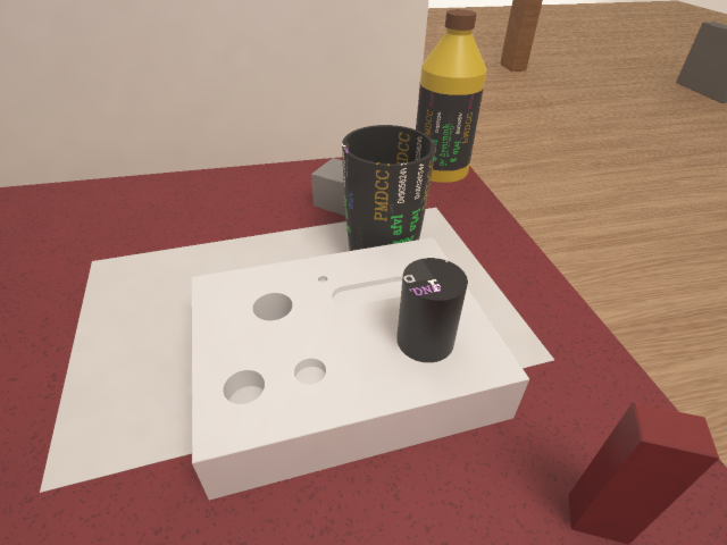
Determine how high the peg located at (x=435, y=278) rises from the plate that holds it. About 54 millimeters
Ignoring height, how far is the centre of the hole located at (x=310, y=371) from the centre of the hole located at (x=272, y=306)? About 63 millimeters
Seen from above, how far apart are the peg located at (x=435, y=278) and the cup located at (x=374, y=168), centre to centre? About 147 millimeters
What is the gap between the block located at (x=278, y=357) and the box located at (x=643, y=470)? About 54 millimeters
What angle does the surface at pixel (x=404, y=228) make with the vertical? About 4°
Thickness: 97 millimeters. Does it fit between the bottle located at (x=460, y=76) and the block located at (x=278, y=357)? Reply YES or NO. YES
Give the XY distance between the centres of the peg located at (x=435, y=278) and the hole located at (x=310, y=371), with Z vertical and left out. About 77 millimeters
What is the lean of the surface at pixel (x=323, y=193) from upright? About 0°
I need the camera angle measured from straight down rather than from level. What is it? About 49°
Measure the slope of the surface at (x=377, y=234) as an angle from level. About 86°
